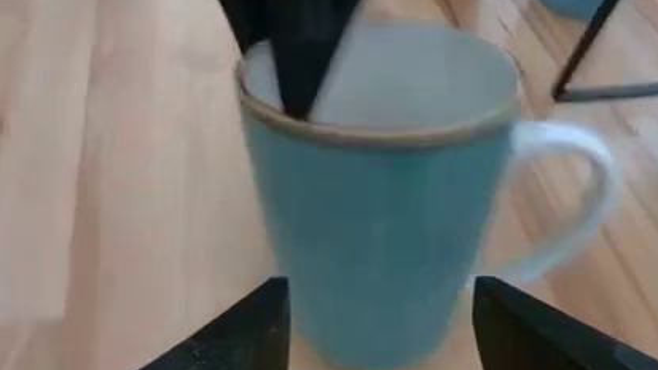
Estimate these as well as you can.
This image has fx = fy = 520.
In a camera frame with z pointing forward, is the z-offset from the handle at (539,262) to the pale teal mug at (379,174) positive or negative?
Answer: negative
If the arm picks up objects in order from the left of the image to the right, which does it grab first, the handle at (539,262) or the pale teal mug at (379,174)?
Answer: the pale teal mug
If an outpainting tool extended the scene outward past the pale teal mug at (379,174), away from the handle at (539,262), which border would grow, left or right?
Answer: left
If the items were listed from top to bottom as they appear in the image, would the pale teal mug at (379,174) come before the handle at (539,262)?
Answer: yes
